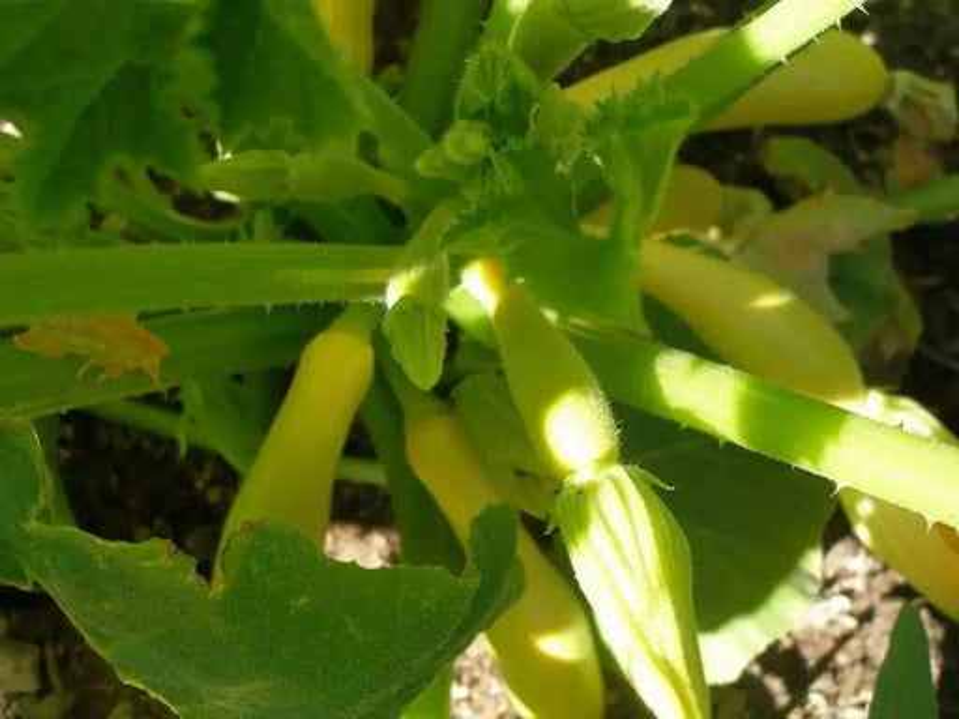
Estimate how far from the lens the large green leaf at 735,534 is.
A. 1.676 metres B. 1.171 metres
B
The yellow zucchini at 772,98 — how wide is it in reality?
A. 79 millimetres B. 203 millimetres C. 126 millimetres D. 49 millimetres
D
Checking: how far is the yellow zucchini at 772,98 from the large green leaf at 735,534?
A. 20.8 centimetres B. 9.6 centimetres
A
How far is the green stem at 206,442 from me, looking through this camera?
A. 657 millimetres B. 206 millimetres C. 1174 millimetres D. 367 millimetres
C
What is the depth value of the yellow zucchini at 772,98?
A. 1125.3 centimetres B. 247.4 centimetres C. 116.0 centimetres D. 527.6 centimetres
C
